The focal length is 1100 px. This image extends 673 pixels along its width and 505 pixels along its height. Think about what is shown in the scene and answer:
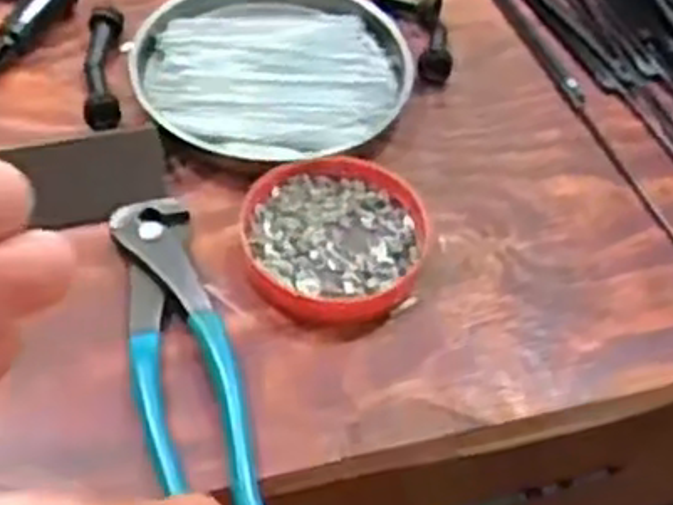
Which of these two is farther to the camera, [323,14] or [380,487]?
[380,487]

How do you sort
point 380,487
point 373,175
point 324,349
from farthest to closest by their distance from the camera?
point 380,487
point 373,175
point 324,349

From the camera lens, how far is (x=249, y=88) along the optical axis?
1.785 ft

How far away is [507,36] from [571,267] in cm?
15.7

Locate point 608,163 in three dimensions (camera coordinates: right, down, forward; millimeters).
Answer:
(134, -44, 540)

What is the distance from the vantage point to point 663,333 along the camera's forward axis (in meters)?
0.480

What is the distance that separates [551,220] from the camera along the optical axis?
51.2 cm

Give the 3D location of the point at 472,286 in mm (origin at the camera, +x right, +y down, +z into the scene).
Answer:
(59, 15, 481)

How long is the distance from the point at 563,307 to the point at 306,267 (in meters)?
0.114

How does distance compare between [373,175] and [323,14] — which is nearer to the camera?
[373,175]

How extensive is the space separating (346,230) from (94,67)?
0.161m

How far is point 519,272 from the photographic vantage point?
0.492 m

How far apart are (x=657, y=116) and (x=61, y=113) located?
305mm

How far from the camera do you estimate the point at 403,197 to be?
1.632 feet

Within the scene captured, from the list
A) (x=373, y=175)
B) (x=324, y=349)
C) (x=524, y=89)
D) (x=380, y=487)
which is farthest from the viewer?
(x=380, y=487)

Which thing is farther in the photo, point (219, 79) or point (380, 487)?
point (380, 487)

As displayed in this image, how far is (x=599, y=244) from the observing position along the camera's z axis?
1.651 feet

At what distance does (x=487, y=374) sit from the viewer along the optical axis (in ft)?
1.489

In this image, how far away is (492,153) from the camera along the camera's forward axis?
0.541 metres

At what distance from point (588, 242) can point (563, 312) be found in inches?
1.64

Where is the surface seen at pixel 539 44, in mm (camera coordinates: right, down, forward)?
(109, -112, 590)

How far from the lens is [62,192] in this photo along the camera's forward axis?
0.494 meters

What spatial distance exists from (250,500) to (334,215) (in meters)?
0.151
